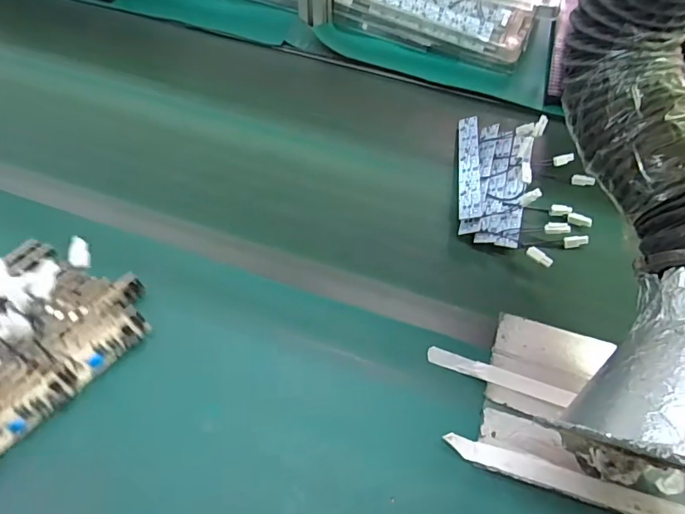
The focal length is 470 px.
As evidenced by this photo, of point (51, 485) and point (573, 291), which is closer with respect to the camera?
point (51, 485)

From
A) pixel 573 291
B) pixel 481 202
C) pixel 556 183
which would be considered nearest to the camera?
pixel 573 291

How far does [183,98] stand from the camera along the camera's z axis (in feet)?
2.180

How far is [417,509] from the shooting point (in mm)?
355

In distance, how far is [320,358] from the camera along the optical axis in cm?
41.8

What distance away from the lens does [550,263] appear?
46.5 cm

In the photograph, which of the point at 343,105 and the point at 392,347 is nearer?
the point at 392,347

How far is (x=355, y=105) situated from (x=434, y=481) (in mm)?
490

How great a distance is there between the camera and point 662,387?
0.248 m

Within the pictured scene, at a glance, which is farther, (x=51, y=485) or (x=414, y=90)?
(x=414, y=90)

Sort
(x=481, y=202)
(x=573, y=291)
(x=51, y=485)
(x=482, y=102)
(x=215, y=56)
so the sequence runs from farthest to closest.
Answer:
(x=215, y=56), (x=482, y=102), (x=481, y=202), (x=573, y=291), (x=51, y=485)

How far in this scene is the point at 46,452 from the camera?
38.3 centimetres

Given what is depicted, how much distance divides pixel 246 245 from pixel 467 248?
0.235m

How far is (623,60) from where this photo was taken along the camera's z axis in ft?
1.057

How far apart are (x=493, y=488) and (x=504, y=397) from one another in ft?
0.238

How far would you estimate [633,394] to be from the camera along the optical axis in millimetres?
257

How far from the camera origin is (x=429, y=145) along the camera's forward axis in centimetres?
60.7

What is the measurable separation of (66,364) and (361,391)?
236 millimetres

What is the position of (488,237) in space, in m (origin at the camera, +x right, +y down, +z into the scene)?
(0.159, -0.022, 0.502)

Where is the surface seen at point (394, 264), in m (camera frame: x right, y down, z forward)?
(0.055, 0.007, 0.488)

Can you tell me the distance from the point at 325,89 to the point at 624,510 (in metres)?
0.597

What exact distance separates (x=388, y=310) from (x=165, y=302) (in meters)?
0.208

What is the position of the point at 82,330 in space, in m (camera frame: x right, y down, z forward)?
(-0.214, 0.060, 0.414)
